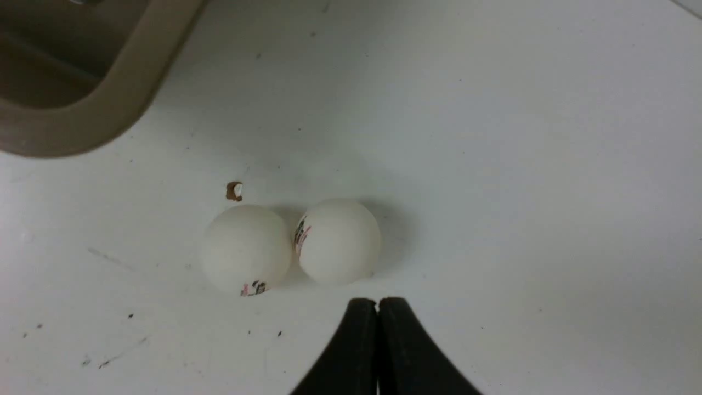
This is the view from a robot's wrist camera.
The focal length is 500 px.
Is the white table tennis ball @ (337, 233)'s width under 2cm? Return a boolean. false
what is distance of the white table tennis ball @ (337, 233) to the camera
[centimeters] 21.5cm
